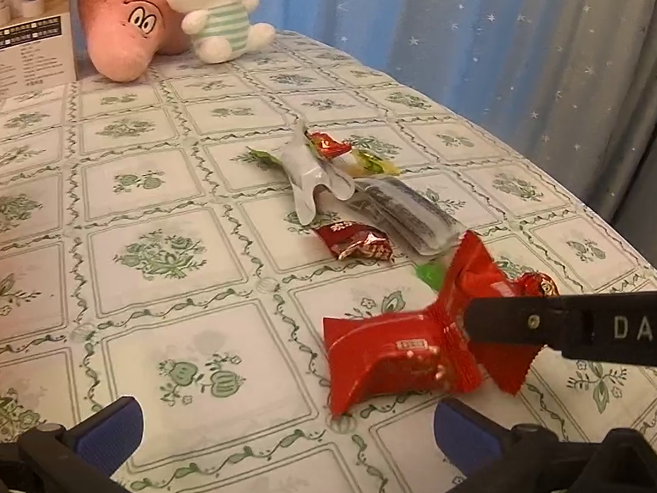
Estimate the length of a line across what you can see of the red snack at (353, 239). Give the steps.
True size ≈ 4.0 cm
Endpoints: (322, 239), (389, 241)
Apparent size = √((389 − 322)² + (241 − 239)²) = 67 px
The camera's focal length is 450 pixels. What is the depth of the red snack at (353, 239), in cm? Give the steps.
Distance = focal length × true size / apparent size = 450 × 4.0 / 67 = 26.9 cm
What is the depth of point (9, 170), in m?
0.308
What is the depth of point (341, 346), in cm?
19.7
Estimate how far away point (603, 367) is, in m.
0.217
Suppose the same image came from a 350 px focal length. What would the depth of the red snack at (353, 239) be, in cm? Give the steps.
Distance = focal length × true size / apparent size = 350 × 4.0 / 67 = 20.9 cm
